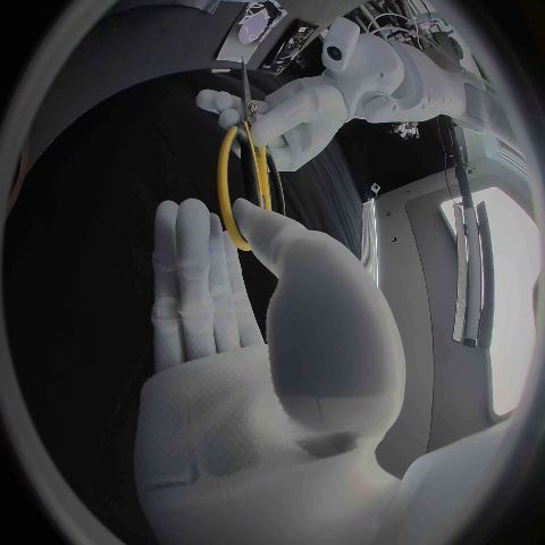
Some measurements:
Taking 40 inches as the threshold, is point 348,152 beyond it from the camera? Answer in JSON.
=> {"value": true}
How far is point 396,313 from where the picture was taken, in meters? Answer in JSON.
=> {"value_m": 1.123}
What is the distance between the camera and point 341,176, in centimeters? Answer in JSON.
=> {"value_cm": 173.4}
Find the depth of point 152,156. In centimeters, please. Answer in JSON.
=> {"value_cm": 39.5}
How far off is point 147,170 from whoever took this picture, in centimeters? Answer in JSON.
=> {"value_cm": 38.2}
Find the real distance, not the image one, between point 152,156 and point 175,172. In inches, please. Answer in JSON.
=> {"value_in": 4.1}
